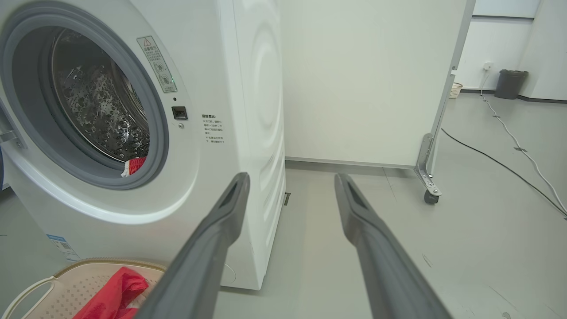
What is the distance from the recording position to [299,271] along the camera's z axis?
615 millimetres

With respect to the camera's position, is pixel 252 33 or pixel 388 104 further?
pixel 388 104

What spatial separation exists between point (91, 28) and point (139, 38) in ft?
0.243

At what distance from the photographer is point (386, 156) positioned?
92.2 cm

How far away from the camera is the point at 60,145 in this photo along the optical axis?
449 millimetres

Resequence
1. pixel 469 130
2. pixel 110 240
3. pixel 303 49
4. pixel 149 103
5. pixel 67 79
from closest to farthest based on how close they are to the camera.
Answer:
pixel 149 103
pixel 67 79
pixel 110 240
pixel 303 49
pixel 469 130

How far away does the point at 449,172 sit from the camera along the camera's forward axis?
102.7 centimetres

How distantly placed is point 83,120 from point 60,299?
408mm

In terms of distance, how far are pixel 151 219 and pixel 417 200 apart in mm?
911

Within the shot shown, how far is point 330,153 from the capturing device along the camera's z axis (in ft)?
3.166

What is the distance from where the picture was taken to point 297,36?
2.522ft

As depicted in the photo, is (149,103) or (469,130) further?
(469,130)

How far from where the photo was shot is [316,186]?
3.226 ft

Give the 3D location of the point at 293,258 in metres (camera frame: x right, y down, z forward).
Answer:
(0.039, 0.252, 0.655)

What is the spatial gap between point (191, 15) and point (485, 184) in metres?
1.230

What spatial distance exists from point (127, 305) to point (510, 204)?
1292 millimetres

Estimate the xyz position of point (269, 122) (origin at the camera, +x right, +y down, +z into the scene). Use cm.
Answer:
(-2.6, -12.6, 52.0)

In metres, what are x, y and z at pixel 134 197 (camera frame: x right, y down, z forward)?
(-0.309, 0.047, 0.460)

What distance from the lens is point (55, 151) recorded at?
0.447 m

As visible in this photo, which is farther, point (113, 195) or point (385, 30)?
point (385, 30)

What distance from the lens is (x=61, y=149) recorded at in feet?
1.487

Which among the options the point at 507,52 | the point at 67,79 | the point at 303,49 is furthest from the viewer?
the point at 507,52

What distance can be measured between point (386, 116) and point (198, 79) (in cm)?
76.0
